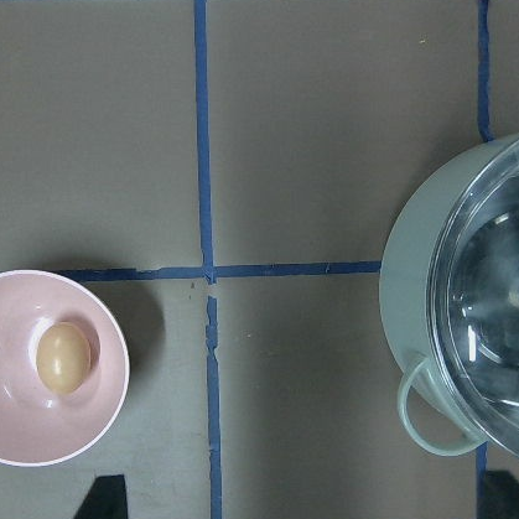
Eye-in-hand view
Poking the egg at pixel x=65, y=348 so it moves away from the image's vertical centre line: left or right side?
right
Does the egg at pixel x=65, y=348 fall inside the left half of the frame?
yes
